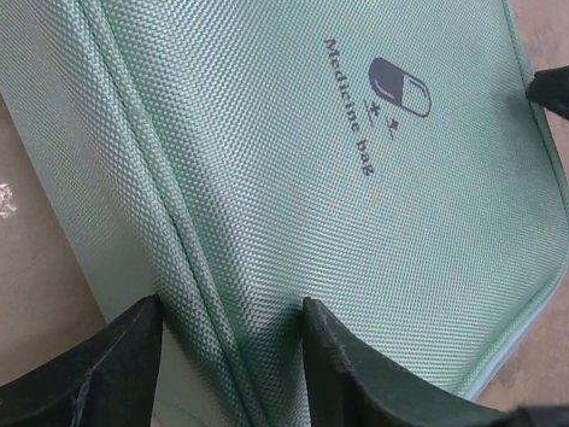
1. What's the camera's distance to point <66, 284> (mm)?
187 millimeters from the camera.
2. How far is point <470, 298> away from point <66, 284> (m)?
roughly 0.168 meters
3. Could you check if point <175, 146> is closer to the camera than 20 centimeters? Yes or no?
Yes.
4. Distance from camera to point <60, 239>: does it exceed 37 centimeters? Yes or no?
No.
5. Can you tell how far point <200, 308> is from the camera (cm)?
Approximately 12.8 centimeters.
